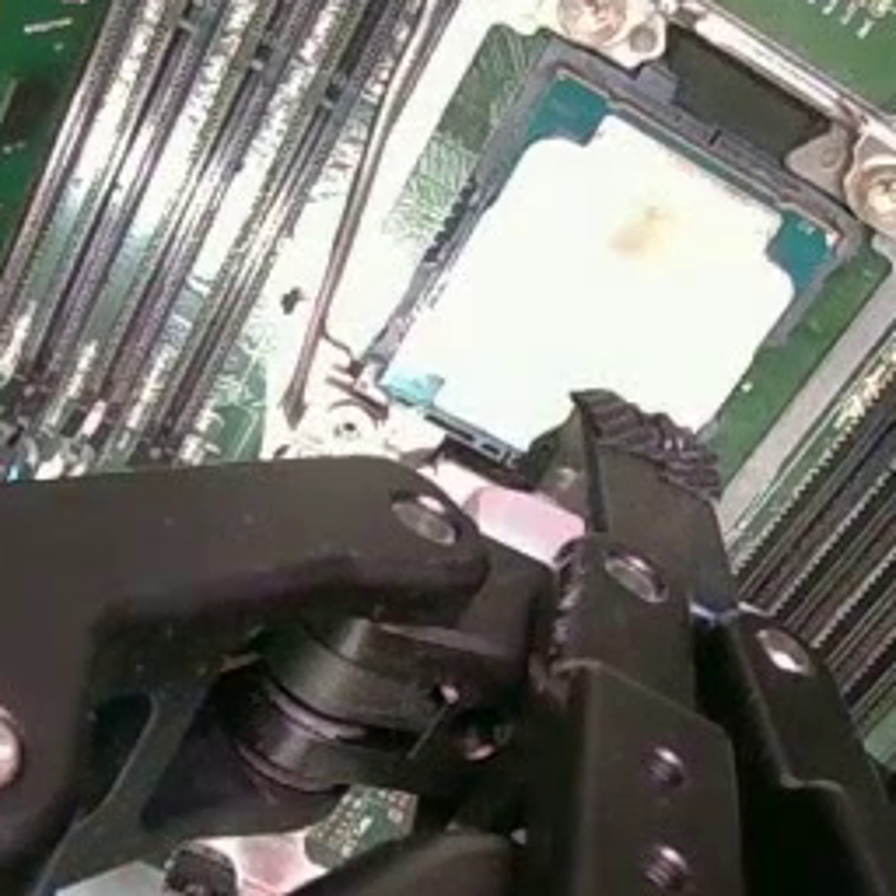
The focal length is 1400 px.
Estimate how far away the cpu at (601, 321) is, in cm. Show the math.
Actual span ≈ 4.8 cm
Edges: (523, 447), (699, 166)
Apparent span = √((699 - 523)² + (447 - 166)²) = 332 px
Distance from the camera = focal length · actual span / apparent span = 1400 · 4.8 / 332 = 20.2 cm
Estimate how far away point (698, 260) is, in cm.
19.1
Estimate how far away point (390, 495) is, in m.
0.113
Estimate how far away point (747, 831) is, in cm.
10.8
